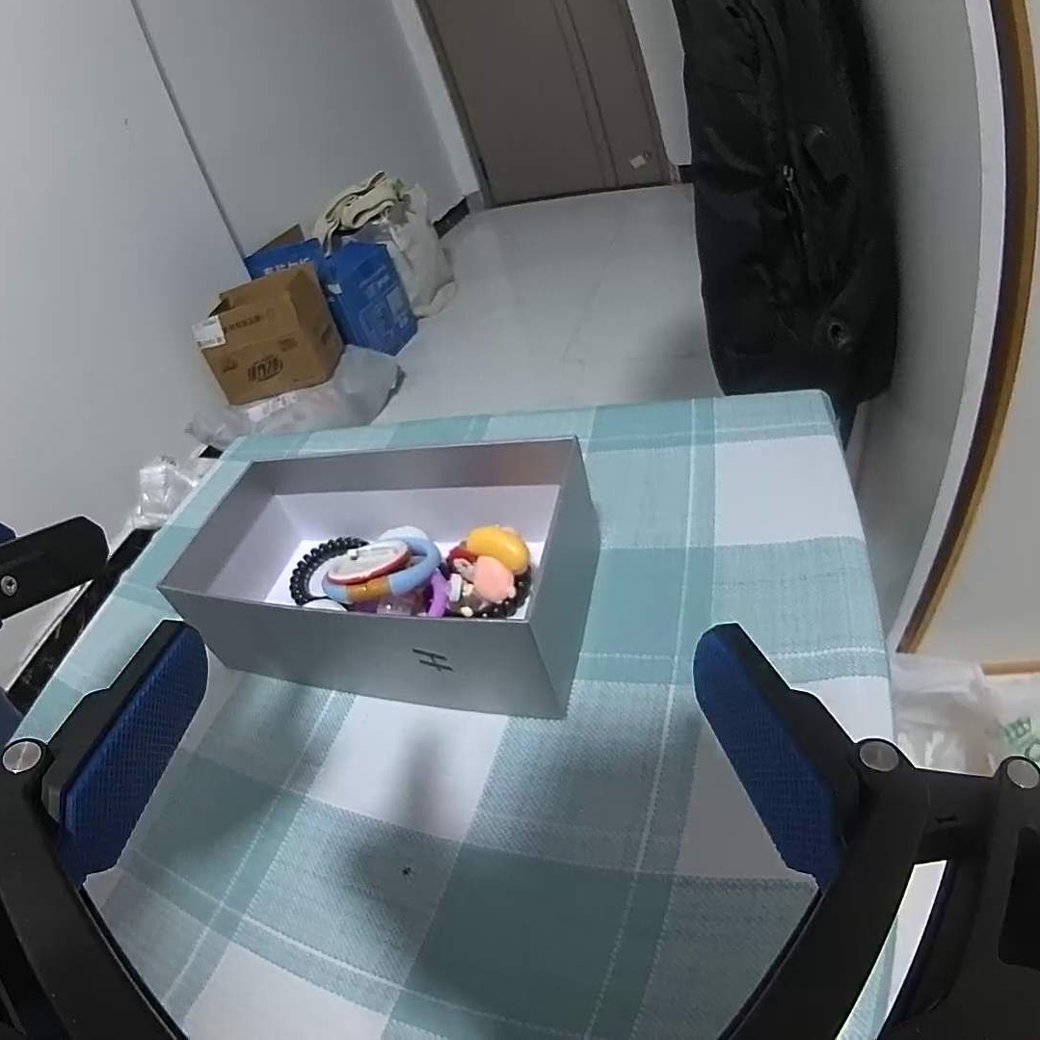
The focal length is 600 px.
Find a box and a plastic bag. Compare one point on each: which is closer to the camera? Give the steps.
Box: at (354, 480), depth ≈ 30.0 cm
Plastic bag: at (354, 398), depth ≈ 124.6 cm
Compare the depths: 30.0 < 124.6
Closer to the camera: box
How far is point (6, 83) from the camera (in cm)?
74.4
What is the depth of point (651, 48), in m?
1.81
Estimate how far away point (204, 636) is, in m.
0.26
